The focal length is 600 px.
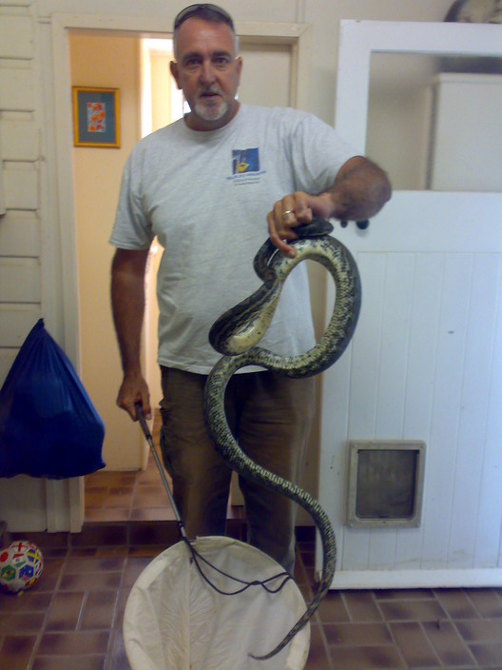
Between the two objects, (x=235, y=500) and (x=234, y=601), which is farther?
(x=235, y=500)

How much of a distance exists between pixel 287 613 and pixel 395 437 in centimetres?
101

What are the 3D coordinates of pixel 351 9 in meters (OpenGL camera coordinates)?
(0.37, 1.19, -2.19)

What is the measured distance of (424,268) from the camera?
6.94 ft

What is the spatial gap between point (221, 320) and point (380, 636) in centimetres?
152

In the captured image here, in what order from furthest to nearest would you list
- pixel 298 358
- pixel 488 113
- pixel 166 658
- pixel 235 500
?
pixel 235 500 > pixel 488 113 > pixel 166 658 > pixel 298 358

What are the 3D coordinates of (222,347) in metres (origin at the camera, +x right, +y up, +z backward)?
(-0.05, -0.02, -1.06)

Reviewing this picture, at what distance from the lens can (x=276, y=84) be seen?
227cm

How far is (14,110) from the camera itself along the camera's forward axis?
217 centimetres

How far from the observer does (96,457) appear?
2.26 metres

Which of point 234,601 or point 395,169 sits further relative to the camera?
point 395,169

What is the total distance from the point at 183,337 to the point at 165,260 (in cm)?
21

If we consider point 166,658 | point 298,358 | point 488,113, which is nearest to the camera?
point 298,358

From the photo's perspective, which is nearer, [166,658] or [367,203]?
[367,203]

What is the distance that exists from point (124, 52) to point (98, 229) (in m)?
0.84

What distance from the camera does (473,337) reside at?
217 centimetres

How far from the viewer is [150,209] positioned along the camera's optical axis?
61.5 inches

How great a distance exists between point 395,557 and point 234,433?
42.1 inches

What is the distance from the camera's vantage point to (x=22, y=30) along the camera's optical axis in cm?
212

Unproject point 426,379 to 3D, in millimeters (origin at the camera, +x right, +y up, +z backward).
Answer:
(638, -161, -2186)

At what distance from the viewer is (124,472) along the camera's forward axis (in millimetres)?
3203

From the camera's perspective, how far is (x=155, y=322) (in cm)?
402

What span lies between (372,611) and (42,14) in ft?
7.98
